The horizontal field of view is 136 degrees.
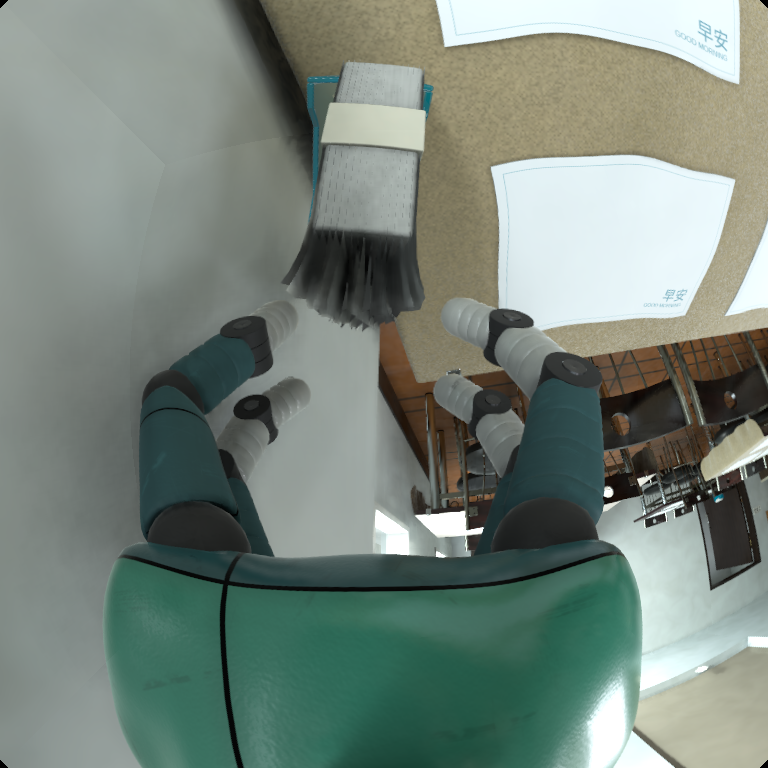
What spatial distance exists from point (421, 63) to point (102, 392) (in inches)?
12.40

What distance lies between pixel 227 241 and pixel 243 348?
0.101 metres

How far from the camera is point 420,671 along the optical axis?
0.021 metres

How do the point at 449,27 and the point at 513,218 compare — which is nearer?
the point at 449,27

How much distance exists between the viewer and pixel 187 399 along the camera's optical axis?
6.8cm

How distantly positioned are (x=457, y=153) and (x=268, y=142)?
0.171 m

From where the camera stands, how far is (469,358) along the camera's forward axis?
19.51 inches

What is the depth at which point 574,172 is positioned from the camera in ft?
0.791

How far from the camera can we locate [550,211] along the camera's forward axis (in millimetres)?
284

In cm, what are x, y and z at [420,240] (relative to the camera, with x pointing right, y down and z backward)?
(4.0, -15.8, -33.2)

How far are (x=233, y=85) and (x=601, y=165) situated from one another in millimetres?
345

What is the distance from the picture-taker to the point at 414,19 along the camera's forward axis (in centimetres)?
14.0

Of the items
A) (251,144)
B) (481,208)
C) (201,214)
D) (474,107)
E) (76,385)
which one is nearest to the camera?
(76,385)

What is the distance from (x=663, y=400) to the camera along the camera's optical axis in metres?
0.545

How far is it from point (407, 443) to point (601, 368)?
4.422 feet

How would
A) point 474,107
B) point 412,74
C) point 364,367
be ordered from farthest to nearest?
point 364,367, point 474,107, point 412,74

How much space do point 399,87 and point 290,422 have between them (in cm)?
19.7

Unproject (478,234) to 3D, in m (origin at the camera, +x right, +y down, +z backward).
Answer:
(0.104, -0.165, -0.321)

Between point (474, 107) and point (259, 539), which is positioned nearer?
point (259, 539)

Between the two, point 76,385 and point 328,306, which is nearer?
point 76,385

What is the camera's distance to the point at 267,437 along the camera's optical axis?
0.121m

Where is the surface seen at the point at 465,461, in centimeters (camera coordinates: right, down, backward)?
(38.2, 36.3, -145.8)

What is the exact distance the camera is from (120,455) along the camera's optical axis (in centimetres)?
8.2
